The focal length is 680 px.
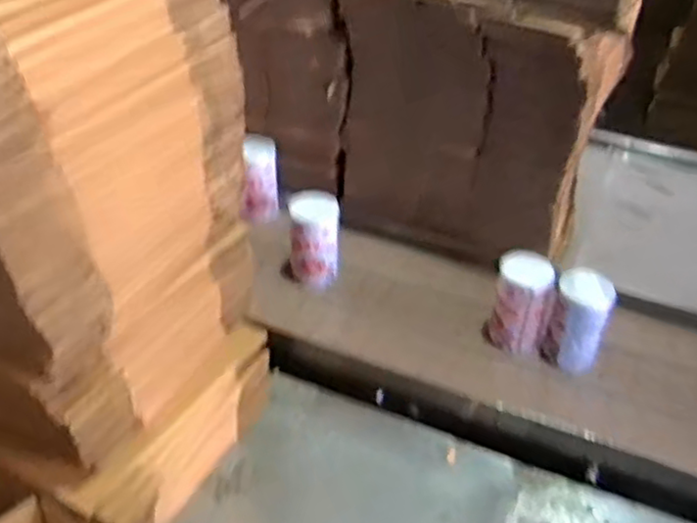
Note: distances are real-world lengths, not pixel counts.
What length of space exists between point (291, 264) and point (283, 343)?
0.152 m

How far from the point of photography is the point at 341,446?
29.88 inches

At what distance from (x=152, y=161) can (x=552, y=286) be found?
19.09 inches

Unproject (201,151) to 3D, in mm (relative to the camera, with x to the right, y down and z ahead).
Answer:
(-127, -95, 612)

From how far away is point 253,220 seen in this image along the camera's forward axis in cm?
104.5

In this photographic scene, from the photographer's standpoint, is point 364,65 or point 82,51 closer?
point 82,51

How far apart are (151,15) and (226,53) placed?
8.6 cm

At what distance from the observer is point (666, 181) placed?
3.773 ft

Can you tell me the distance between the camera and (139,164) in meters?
0.555

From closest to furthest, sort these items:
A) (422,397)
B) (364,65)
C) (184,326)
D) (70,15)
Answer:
(70,15) → (184,326) → (422,397) → (364,65)

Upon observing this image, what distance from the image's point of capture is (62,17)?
454mm

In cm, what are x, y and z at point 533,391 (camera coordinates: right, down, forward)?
(21.6, 15.2, 77.7)

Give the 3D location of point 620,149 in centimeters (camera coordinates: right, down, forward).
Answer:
(52.1, -21.3, 128.3)

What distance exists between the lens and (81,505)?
0.604 m

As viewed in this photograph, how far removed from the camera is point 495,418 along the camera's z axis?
76.5cm

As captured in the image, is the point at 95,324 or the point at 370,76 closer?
the point at 95,324

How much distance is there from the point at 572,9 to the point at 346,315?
453 millimetres

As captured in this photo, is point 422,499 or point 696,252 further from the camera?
point 696,252

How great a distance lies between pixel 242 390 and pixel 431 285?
306 mm

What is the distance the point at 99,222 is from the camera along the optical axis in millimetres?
533

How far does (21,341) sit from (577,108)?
24.38 inches

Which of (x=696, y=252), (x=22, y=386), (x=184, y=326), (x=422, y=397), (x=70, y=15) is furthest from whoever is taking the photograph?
(x=696, y=252)

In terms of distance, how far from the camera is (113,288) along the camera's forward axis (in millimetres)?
571
